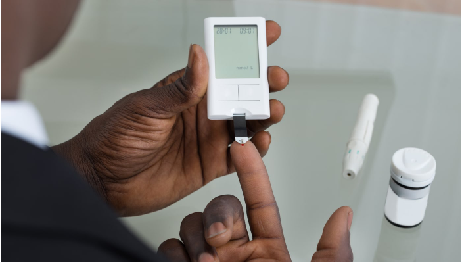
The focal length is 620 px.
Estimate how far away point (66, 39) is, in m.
0.77
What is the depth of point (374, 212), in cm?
59.9
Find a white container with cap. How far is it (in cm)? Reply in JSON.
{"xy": [409, 187], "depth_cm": 53.8}
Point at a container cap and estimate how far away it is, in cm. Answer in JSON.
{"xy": [413, 167], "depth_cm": 53.6}
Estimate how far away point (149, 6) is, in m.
0.81
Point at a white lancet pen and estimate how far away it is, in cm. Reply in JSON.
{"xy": [360, 137], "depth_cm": 62.1}
